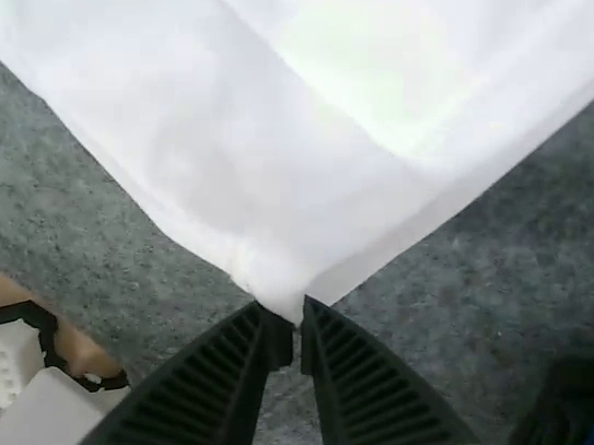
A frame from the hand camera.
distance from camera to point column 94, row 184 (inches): 7.0
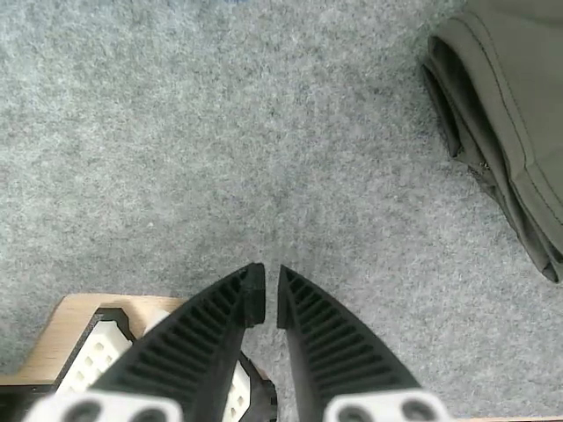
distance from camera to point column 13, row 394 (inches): 9.3
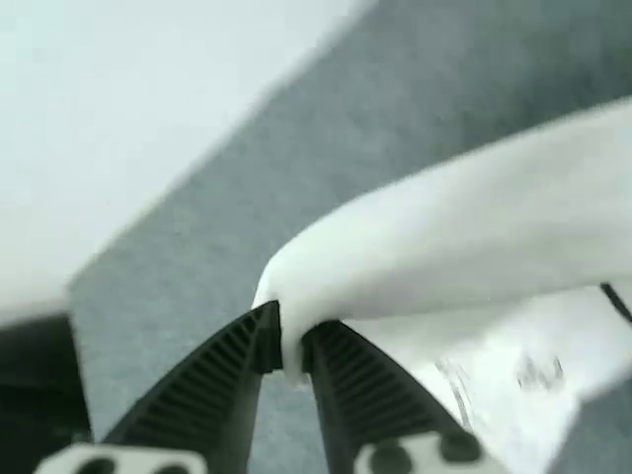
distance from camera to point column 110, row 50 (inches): 15.0
